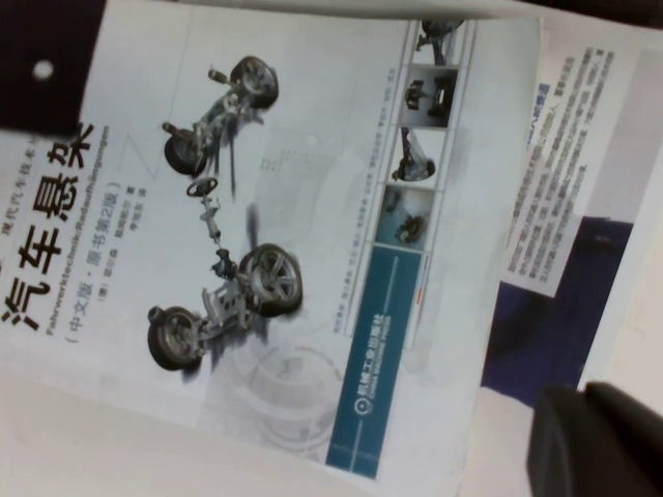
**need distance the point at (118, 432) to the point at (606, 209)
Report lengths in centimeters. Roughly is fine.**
~24cm

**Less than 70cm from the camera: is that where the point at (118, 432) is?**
yes

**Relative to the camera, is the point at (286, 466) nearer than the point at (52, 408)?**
yes

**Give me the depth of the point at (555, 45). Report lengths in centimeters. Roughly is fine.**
~27cm

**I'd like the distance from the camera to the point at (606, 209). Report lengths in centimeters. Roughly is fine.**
~26cm

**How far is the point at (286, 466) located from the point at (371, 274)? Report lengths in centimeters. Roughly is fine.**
~9cm

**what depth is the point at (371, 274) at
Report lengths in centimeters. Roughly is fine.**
~26cm

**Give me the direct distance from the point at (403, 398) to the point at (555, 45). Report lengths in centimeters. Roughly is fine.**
~16cm

